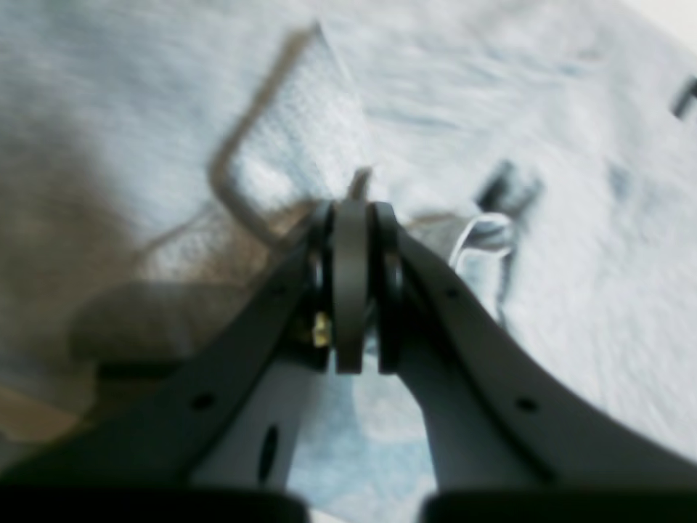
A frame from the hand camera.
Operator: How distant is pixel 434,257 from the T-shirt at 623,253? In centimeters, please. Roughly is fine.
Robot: 11 centimeters
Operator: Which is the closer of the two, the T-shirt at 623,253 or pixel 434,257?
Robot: pixel 434,257
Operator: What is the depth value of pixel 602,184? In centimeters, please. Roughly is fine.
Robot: 15 centimeters
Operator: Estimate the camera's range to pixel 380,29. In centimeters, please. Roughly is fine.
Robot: 14 centimeters
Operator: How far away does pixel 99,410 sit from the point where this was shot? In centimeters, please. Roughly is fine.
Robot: 14 centimeters
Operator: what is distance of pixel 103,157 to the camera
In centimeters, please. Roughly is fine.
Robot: 13 centimeters
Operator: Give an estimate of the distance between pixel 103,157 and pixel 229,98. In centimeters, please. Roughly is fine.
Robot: 5 centimeters
